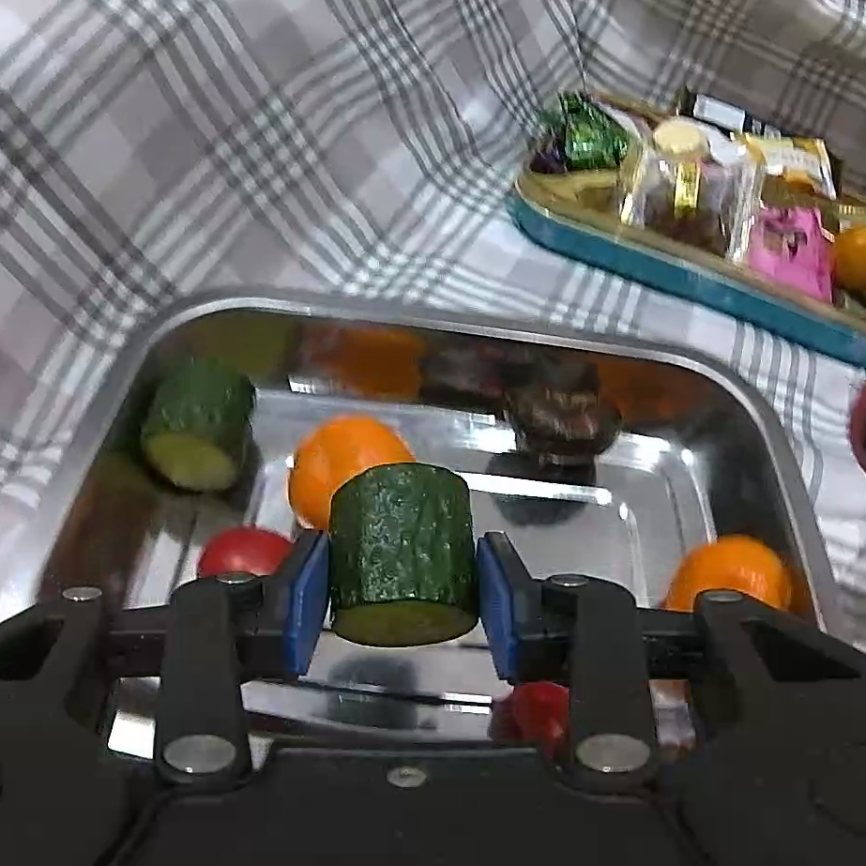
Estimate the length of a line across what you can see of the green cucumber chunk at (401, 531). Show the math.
Physical size ~ 4.1 cm
Opposite edges: (400, 463), (405, 646)
Size in pixels = sqrt((405 - 400)**2 + (646 - 463)**2) = 183 px
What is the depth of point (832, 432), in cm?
29.8
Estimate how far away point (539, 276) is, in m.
0.361
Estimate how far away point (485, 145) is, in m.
0.413
